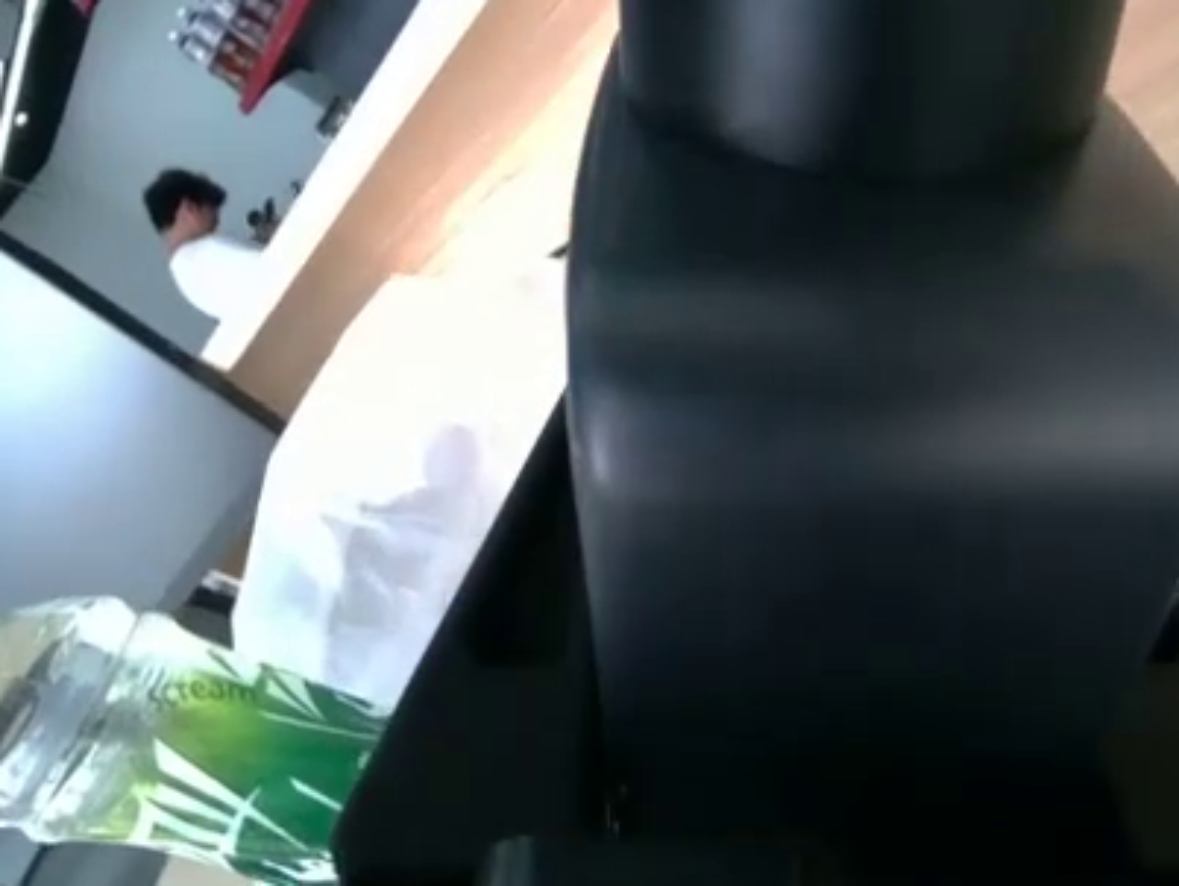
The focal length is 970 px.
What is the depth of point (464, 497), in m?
0.41
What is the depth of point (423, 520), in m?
0.42
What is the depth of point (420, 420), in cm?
37.1
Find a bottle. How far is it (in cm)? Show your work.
Position in the image: (104, 734)
Opposite edges: (51, 839), (97, 600)
Size in the image = √((97 - 51)² + (839 - 600)²) = 243 px
Actual size ≈ 6.4 cm
Distance = focal length × actual size / size in the image = 970 × 6.4 / 243 = 25.5 cm
